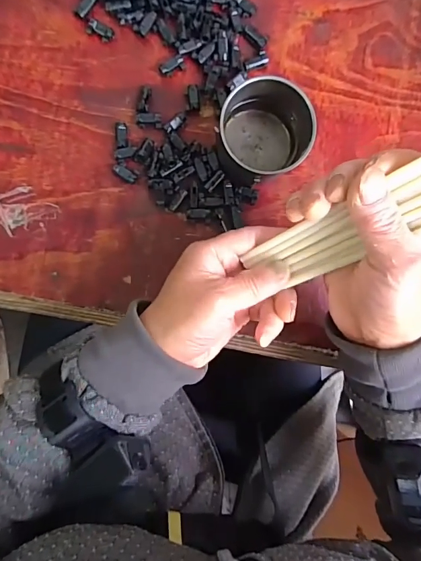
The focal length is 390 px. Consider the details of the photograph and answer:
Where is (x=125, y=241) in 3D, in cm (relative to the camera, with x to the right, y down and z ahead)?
(-8.1, -3.8, 37.6)

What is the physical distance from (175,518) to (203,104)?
372mm

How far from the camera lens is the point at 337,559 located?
0.254 m

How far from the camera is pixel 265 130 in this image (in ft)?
1.228

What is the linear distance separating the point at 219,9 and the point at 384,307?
12.60 inches

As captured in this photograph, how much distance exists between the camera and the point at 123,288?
373mm

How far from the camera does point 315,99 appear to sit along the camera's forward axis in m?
0.390

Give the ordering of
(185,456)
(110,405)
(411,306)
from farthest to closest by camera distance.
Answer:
(185,456) → (110,405) → (411,306)

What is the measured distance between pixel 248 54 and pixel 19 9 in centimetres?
21.8

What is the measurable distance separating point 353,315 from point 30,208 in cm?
29.8

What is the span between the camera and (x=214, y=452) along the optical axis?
0.369 meters

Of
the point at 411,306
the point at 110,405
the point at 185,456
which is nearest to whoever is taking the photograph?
the point at 411,306

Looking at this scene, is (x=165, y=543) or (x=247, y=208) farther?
(x=247, y=208)

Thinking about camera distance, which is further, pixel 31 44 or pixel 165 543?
pixel 31 44

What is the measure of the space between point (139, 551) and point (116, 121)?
0.352 m

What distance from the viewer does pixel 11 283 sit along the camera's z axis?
0.366 metres

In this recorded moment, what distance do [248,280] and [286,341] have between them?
0.133m

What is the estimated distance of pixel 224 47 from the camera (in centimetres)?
37.0

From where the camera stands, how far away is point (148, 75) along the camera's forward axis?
14.86 inches

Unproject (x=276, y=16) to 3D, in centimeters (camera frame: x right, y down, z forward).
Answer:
(6.5, -25.9, 38.6)

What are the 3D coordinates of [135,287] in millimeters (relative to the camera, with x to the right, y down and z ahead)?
(-71, 7, 375)

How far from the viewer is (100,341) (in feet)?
0.935

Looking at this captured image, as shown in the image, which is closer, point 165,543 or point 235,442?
point 165,543
